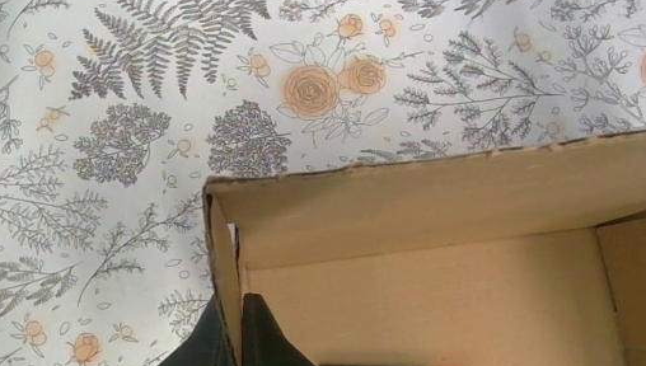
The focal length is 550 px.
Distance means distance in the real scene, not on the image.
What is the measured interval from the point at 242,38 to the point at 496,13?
188 mm

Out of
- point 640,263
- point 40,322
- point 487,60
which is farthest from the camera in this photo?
point 487,60

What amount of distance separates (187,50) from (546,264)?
11.53 inches

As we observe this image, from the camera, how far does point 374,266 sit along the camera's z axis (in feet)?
1.220

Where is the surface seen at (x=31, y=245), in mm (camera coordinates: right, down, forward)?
(-202, 43, 355)

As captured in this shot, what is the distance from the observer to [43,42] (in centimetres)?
38.5

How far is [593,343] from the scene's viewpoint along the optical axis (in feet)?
1.261

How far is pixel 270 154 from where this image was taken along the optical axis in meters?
0.390

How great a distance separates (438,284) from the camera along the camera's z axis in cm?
37.6

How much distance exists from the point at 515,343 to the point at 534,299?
3.3 centimetres

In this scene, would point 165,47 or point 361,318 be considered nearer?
point 361,318

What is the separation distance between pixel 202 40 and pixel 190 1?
3.1 centimetres

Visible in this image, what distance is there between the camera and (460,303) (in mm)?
376

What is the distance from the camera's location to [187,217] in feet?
1.224

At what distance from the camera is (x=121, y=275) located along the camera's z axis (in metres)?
0.359

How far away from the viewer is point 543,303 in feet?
1.261

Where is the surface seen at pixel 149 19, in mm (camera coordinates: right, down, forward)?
(-127, -119, 398)

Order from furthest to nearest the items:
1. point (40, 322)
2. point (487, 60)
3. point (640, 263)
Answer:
point (487, 60) → point (640, 263) → point (40, 322)

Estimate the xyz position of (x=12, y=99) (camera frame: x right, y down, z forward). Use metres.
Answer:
(-0.223, -0.061, 0.373)

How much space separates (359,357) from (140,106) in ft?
0.761

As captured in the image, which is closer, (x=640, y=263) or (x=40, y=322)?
(x=40, y=322)

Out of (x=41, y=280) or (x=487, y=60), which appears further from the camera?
(x=487, y=60)
